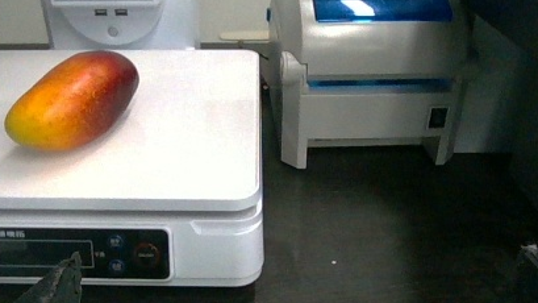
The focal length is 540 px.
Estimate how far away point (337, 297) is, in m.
0.391
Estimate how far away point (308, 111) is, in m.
0.507
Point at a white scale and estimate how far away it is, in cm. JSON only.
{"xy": [9, 195], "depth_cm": 34.8}
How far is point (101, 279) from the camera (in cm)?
36.2
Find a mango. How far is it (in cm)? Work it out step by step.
Location: (73, 106)
Edges: (48, 73), (102, 134)
Span in pixels = √((102 − 48)² + (134 − 73)²) = 81 px
True span ≈ 5.7 cm
Depth = focal length × true span ÷ span in pixels = 540 × 5.7 ÷ 81 = 38.0 cm
